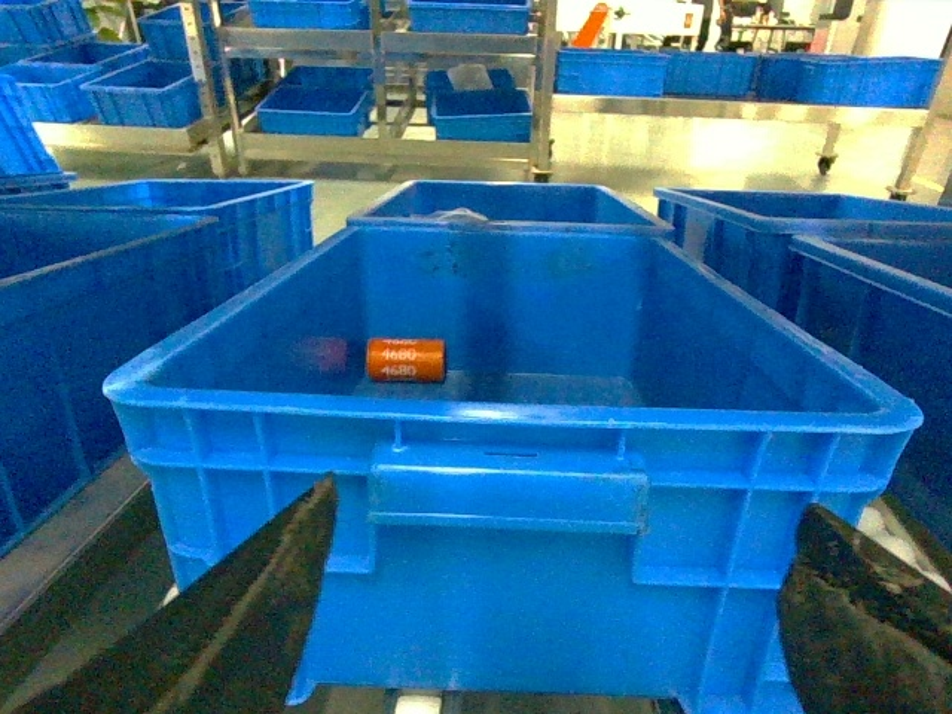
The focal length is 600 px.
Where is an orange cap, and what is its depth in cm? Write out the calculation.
Pixel: (403, 359)
Edges: (366, 359), (445, 361)
Apparent span = sqrt((445 - 366)**2 + (361 - 359)**2) = 79 px
Real span ~ 8.0 cm
Distance = focal length * real span / apparent span = 600 * 8.0 / 79 = 60.8 cm
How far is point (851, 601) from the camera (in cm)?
8.5
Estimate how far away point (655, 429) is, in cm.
22.0
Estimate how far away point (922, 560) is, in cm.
40.6
